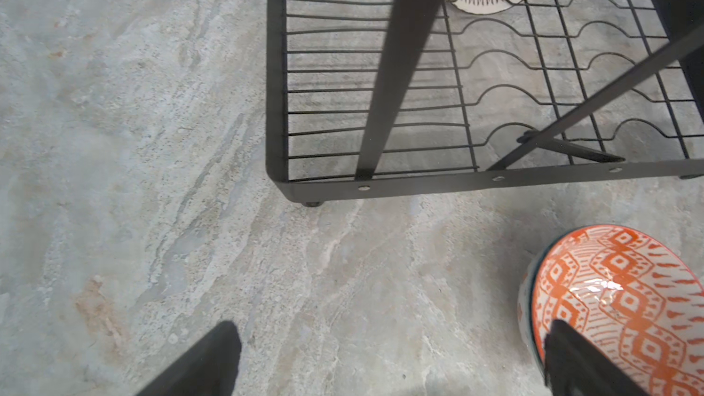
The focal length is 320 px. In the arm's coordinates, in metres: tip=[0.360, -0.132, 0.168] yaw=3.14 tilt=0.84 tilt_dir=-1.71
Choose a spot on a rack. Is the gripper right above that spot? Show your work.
Rack: pixel (398, 84)
Going straight down, the gripper lands at: (364, 303)
Offset right in the picture ≈ -0.001 m
Offset up in the picture ≈ 0.070 m
Picture right, in the arm's axes = (cos(yaw), sin(yaw)) = (cos(3.14), sin(3.14)) = (-1.000, 0.002)
Picture up, in the arm's axes = (-sin(yaw), cos(yaw)) = (-0.002, -1.000)
Move = offset right × picture right + offset up × picture up = -0.001 × (-1.000, 0.002) + 0.070 × (-0.002, -1.000) = (0.001, -0.070) m
New position = tip + move = (0.360, -0.132) + (0.001, -0.070) = (0.361, -0.202) m
Distance to move = √(0.001² + (-0.070)²) = 0.070 m
Lined up (within 0.02 m)? 0.070 ≥ 0.02, so no
